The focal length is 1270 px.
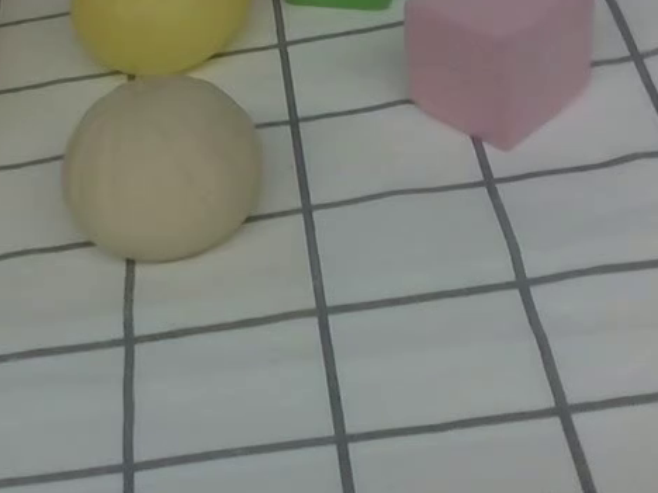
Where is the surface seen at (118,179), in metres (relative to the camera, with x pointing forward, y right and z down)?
(0.311, -0.052, -0.017)

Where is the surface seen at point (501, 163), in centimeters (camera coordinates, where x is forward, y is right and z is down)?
(33.9, 4.4, -2.1)

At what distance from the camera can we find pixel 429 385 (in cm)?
28.6

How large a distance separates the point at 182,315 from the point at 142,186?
0.109ft

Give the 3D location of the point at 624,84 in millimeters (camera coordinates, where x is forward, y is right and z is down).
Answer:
(357, 78, -43)

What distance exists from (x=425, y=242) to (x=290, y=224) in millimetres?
36

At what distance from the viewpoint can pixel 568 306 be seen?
29.9 centimetres

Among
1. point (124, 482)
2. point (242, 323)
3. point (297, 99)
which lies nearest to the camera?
point (124, 482)

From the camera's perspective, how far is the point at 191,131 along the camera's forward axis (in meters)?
0.314

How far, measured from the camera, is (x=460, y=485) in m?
0.265

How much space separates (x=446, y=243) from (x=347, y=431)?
2.47 inches

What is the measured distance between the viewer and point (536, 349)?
291mm

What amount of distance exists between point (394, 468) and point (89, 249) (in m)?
0.109

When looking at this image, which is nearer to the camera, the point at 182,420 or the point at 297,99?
the point at 182,420

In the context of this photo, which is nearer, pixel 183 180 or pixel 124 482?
pixel 124 482

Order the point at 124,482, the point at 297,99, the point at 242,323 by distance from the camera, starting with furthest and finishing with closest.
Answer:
the point at 297,99 → the point at 242,323 → the point at 124,482

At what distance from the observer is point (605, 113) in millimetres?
350

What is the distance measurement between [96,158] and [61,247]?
0.032 meters

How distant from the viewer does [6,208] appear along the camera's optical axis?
0.349 meters

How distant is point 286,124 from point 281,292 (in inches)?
2.65

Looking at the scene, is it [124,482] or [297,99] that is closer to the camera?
[124,482]

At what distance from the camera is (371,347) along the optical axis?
29.5 cm

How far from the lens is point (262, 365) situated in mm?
295
